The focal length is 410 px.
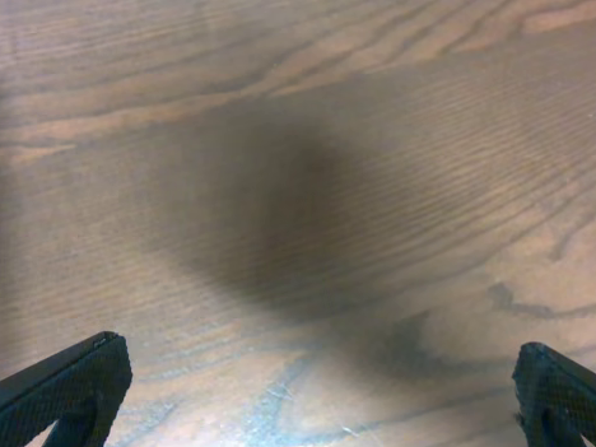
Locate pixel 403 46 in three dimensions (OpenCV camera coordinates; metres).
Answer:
(0.085, -0.142, 0.326)

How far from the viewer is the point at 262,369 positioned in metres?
0.25

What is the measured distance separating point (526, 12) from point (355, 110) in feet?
0.61

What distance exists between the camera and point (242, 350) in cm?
25.1

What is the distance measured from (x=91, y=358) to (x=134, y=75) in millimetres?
272

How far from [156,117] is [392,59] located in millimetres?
185

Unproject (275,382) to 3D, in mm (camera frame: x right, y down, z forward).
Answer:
(-13, 94, 245)

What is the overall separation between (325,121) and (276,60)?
64 millimetres

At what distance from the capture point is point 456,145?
0.30m

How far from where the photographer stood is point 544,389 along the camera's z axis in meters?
0.08

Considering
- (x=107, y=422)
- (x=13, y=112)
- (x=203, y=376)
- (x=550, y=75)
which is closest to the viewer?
(x=107, y=422)

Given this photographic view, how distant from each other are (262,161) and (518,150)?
0.19 meters

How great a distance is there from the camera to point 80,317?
10.01 inches

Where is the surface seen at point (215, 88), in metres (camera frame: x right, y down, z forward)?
(-0.060, -0.100, 0.307)

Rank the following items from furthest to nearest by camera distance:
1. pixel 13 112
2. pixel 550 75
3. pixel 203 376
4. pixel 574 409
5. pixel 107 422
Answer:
pixel 550 75
pixel 13 112
pixel 203 376
pixel 107 422
pixel 574 409

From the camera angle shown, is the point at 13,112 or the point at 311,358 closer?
the point at 311,358

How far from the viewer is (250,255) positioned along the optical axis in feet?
0.88

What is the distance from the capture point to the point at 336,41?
1.065ft

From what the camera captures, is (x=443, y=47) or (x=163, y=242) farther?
(x=443, y=47)

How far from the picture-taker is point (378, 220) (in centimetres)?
27.9

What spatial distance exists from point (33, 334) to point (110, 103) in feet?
0.53

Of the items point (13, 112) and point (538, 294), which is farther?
point (13, 112)

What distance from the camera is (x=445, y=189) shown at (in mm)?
287
